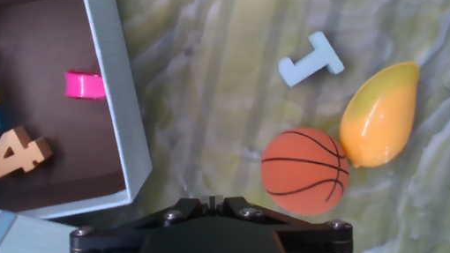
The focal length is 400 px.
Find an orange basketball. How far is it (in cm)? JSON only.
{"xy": [305, 168], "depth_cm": 25.4}
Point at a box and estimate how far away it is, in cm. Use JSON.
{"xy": [36, 18], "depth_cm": 29.8}
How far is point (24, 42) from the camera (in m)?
0.301
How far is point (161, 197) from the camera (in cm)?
31.7
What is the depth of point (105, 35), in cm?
25.0
